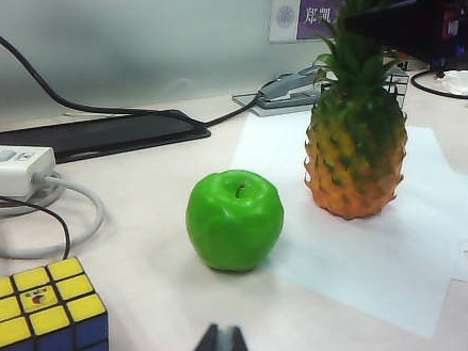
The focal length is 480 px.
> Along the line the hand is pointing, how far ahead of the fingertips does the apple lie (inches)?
8.8
